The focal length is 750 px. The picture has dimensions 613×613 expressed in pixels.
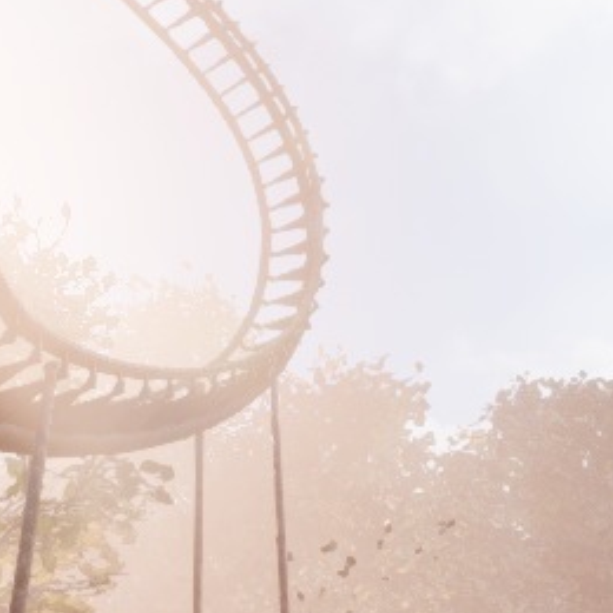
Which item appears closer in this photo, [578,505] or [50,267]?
[50,267]

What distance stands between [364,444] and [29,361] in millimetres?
66620

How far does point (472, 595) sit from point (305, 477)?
21.6 m

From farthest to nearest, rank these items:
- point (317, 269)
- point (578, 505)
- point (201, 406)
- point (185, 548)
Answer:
point (578, 505), point (185, 548), point (317, 269), point (201, 406)

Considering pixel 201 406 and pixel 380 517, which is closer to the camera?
pixel 201 406

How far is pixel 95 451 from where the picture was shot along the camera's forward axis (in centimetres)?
1339

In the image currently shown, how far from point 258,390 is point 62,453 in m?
6.88

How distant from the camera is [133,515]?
23557 mm

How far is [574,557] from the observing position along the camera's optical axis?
57384mm

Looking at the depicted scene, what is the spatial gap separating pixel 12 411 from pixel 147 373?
106 inches

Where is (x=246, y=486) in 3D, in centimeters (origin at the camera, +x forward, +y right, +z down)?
(6514, -432, 1364)

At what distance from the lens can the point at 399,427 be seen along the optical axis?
246ft

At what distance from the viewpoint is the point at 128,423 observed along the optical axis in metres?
14.3

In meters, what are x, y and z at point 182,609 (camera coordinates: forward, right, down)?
(66.25, -9.07, 22.70)

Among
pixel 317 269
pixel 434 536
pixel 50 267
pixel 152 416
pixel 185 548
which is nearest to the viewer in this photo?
pixel 152 416

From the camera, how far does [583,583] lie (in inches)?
2206

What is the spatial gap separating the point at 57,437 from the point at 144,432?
8.51 ft

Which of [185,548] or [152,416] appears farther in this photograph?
[185,548]

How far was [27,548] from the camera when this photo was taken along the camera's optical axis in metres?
9.79

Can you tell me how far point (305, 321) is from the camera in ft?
65.2

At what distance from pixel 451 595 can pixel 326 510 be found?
24.2 m

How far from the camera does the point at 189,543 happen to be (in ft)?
201

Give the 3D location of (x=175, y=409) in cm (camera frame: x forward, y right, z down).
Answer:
(1500, -232, 174)
